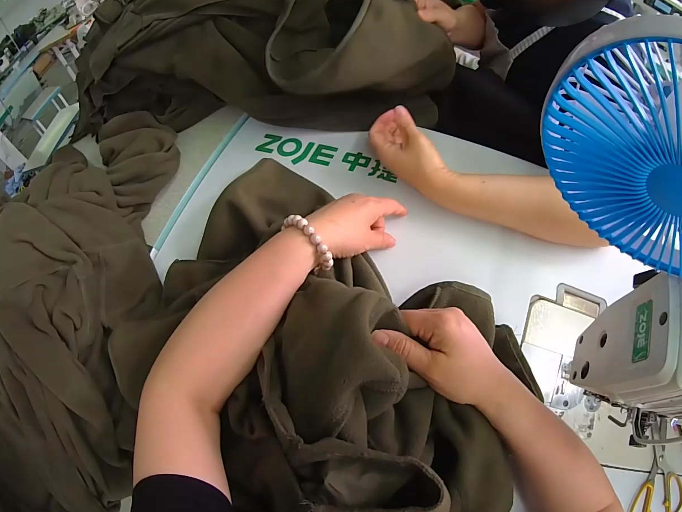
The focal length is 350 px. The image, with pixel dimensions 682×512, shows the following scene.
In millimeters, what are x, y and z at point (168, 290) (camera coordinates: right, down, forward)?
(-215, 39, 392)

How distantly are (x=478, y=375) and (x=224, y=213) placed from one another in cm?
32.0

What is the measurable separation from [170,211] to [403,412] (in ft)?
1.397

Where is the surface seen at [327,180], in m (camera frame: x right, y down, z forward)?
(-0.019, -0.102, 0.464)

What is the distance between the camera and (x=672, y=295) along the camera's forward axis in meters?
0.141

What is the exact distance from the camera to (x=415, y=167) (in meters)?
0.389

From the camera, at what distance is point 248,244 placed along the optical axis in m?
0.395

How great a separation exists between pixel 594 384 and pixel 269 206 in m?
0.399

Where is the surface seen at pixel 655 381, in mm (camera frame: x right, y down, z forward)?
(187, 74, 133)

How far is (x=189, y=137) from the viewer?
1.776ft

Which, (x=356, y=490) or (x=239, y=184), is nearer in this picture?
(x=356, y=490)

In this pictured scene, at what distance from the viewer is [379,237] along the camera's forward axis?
0.379 meters

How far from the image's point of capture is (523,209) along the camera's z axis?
0.374 m

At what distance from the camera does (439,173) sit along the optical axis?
0.385 metres

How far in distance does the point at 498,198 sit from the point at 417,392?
0.247 meters

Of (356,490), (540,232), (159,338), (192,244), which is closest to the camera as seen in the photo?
(356,490)

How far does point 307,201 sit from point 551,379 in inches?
14.27

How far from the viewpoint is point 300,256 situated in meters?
0.312

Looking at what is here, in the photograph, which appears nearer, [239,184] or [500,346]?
[500,346]

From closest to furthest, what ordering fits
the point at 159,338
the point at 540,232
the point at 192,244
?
1. the point at 159,338
2. the point at 540,232
3. the point at 192,244

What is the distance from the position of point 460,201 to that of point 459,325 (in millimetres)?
188

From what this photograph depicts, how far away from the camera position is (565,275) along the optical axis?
0.367m
